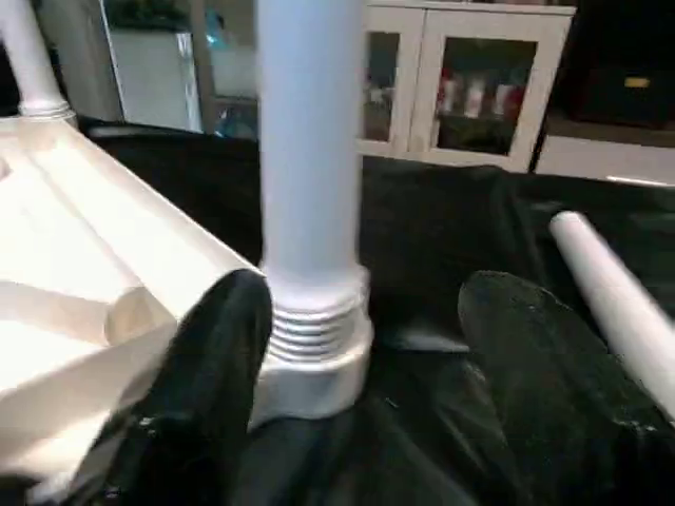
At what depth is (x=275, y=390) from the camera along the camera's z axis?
0.228 metres

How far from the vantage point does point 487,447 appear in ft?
0.736

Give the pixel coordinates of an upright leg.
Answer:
[306,159]
